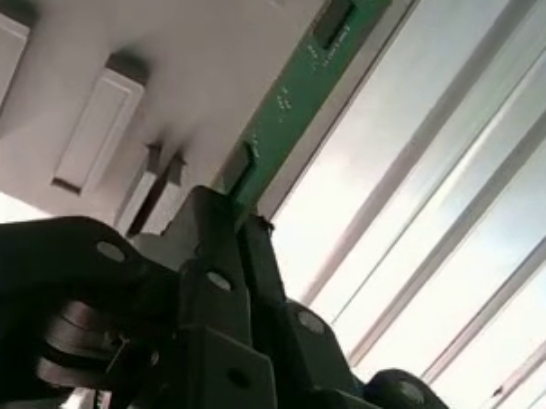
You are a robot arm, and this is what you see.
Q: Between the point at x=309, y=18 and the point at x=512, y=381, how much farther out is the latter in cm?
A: 9.3 cm
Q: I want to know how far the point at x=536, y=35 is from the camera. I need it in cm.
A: 29.5 cm
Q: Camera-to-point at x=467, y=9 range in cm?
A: 28.9 cm
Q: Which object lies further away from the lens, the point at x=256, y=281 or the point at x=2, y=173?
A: the point at x=2, y=173
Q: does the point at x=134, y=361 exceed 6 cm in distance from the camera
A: yep
